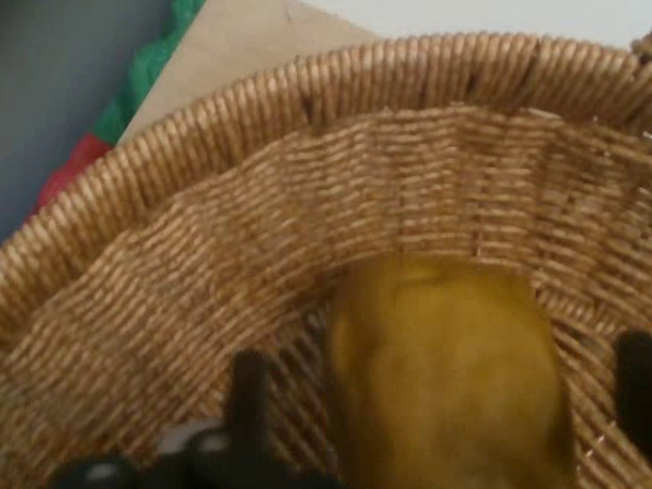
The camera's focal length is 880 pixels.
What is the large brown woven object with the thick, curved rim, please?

A wicker basket.

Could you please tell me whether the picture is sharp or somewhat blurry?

The picture is somewhat blurry, especially toward the bottom.

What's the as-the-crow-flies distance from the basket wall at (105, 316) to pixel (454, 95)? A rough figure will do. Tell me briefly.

They're about 11 cm apart.

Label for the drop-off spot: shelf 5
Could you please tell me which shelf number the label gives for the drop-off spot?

The label gives shelf 5 for the drop-off spot.

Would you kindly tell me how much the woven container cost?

I'm sorry, but I can't tell its price from the photo.

